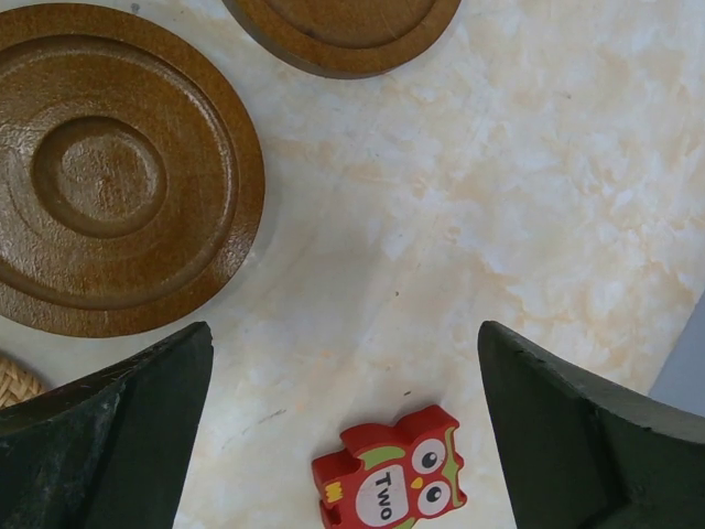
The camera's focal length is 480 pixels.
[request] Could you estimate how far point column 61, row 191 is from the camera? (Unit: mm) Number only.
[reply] 161
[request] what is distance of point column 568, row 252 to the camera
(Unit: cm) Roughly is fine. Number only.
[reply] 25
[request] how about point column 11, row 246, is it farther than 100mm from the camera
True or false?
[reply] True.
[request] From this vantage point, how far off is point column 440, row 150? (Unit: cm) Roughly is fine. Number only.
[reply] 22
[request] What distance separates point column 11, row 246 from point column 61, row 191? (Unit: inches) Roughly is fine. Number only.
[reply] 1
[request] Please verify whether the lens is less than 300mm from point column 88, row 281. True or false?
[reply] True.
